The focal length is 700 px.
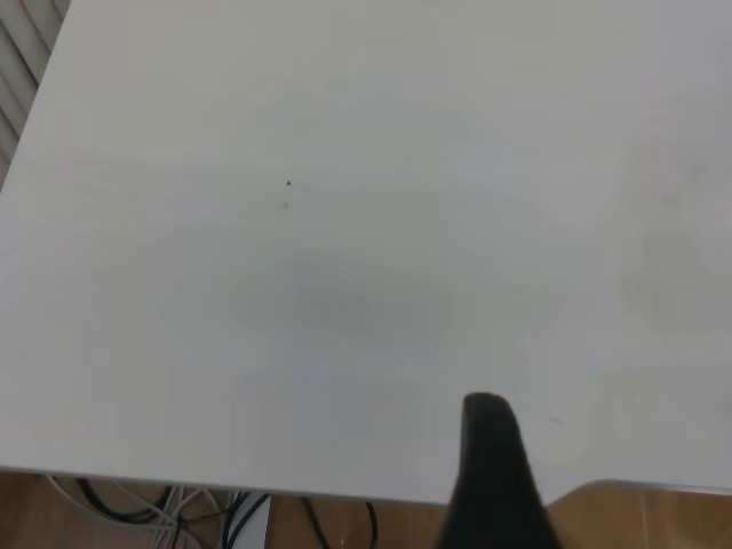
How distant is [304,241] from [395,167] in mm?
101

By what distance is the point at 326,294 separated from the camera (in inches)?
20.73

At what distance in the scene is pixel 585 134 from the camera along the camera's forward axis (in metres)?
0.60

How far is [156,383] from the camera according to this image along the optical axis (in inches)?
19.44

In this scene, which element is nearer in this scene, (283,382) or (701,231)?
(283,382)

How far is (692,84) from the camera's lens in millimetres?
622

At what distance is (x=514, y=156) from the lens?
0.59 meters

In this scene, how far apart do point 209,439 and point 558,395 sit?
0.798 ft

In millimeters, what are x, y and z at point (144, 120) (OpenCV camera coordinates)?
(-194, -137, 597)

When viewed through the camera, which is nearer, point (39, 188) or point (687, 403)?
point (687, 403)

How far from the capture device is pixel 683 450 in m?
0.48

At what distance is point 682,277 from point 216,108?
402 millimetres

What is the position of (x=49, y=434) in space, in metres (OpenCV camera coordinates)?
(-0.219, 0.102, 0.478)

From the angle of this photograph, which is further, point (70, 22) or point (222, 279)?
point (70, 22)

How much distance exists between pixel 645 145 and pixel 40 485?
160.9 centimetres

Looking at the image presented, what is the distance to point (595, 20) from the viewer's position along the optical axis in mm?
655

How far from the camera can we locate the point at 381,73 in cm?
62.4

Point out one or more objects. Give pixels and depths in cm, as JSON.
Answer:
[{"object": "wooden floor", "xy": [652, 520], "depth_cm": 155.6}]
